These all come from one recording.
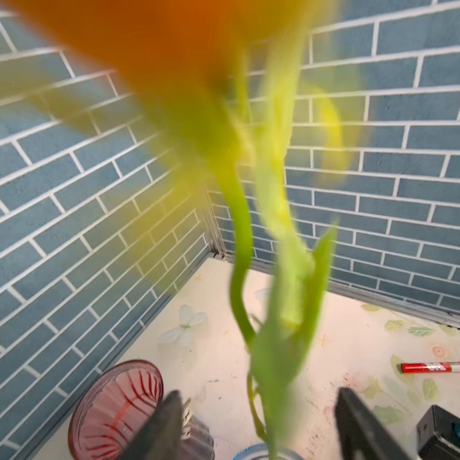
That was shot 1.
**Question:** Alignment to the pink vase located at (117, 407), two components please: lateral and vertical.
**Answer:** left 15.7 cm, down 19.0 cm

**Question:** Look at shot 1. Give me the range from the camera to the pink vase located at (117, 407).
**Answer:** about 29.2 cm

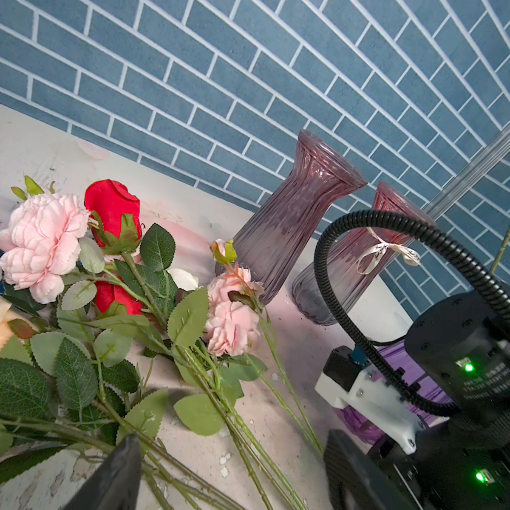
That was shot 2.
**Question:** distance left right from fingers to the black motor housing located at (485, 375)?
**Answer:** right 13.7 cm

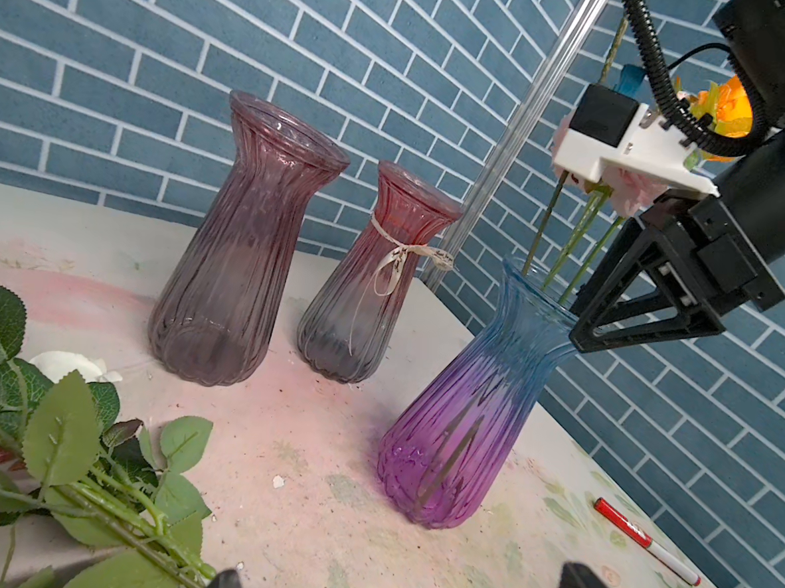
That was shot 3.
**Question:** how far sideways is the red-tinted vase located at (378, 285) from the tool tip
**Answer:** left 1.7 cm

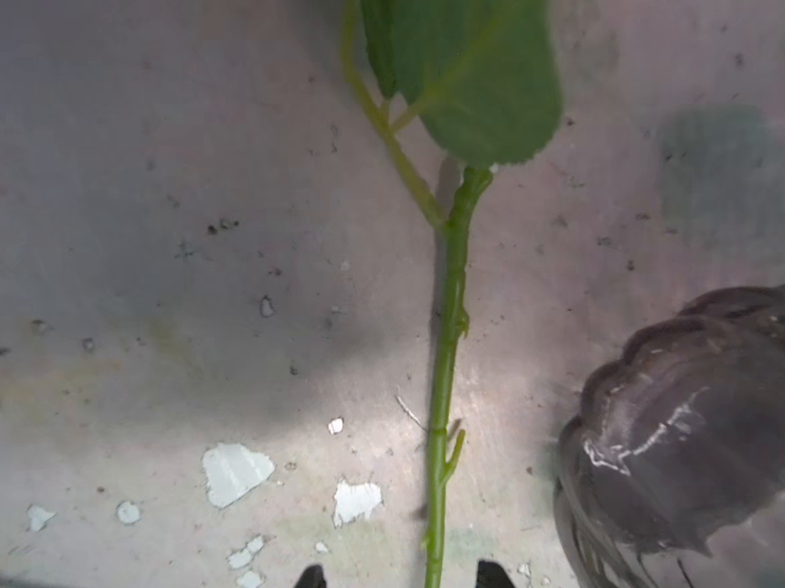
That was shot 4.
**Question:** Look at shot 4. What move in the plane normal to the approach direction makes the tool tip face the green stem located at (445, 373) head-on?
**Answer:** right 1.4 cm, up 2.3 cm

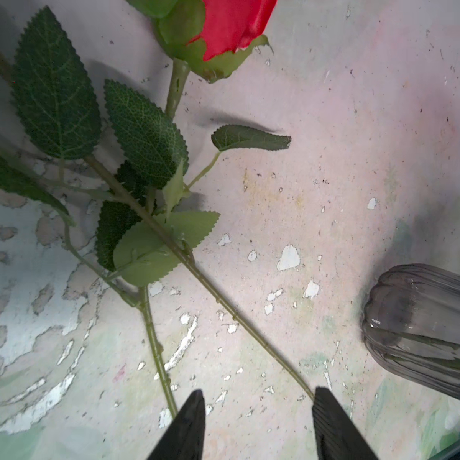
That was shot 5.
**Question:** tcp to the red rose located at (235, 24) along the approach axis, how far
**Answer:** about 8.2 cm

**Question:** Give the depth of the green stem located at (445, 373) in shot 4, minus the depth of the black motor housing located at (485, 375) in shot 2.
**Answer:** -3.2 cm

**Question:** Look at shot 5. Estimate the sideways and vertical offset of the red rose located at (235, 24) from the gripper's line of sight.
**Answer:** left 0.8 cm, up 12.0 cm

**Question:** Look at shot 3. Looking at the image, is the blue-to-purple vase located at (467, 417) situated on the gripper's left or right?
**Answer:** right

